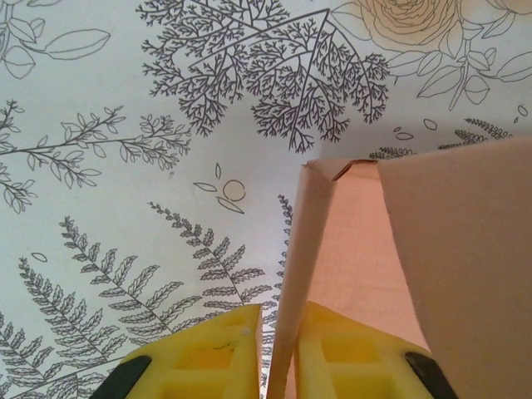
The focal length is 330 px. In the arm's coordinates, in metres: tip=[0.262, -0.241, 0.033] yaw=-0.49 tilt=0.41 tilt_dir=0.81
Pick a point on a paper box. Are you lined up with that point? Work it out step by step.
Paper box: at (371, 226)
Where the gripper would land: (268, 295)
Offset right in the image ≈ 0.035 m
Offset up in the image ≈ 0.023 m
Image right, in the arm's axes = (cos(yaw), sin(yaw)) = (cos(-0.49), sin(-0.49)) = (0.882, -0.471)
Image up, in the arm's axes = (-sin(yaw), cos(yaw)) = (0.471, 0.882)
Move = offset right × image right + offset up × image up = 0.035 × (0.882, -0.471) + 0.023 × (0.471, 0.882) = (0.042, 0.004) m
New position = tip + move = (0.262, -0.241) + (0.042, 0.004) = (0.304, -0.237) m
Distance to move = √(0.042² + 0.004²) = 0.042 m
Lined up (within 0.02 m)? 0.042 ≥ 0.02, so no
